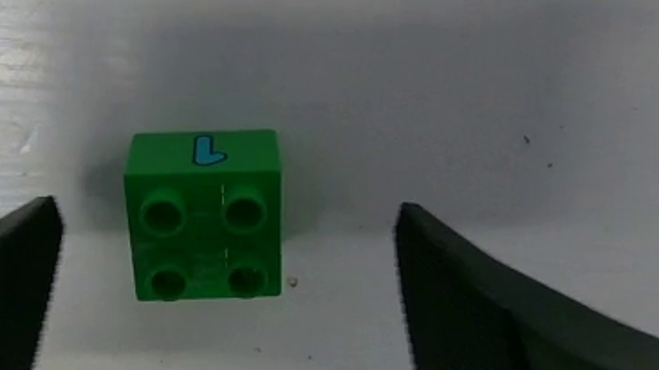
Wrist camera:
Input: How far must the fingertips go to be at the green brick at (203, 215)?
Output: 9 millimeters
